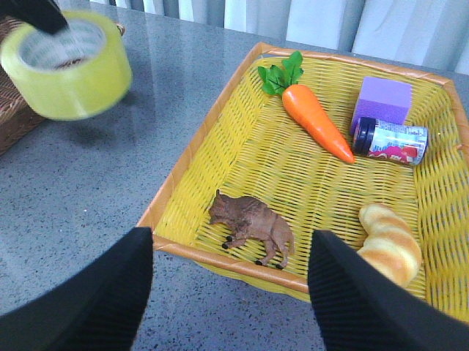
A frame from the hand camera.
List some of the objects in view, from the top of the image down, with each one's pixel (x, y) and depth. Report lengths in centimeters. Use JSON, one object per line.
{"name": "purple cube", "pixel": [389, 100], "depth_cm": 45.4}
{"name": "orange carrot", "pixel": [299, 101], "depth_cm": 49.1}
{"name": "yellow basket", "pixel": [247, 143], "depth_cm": 47.0}
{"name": "brown animal figurine", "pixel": [247, 217], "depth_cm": 34.0}
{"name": "croissant", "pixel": [390, 246], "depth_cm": 31.3}

